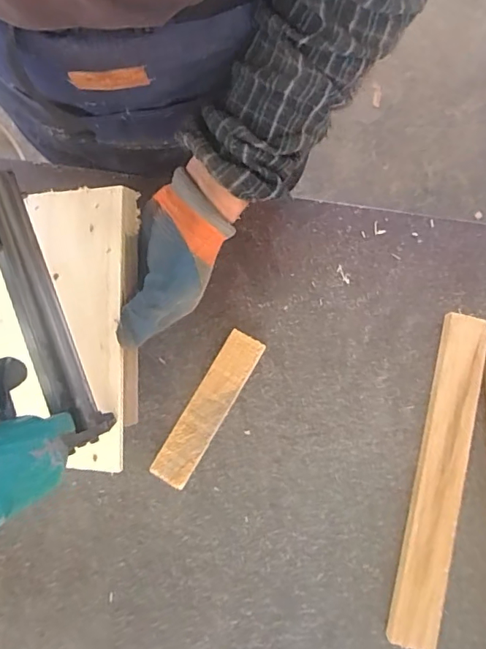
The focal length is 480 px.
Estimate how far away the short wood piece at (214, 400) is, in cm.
46.6
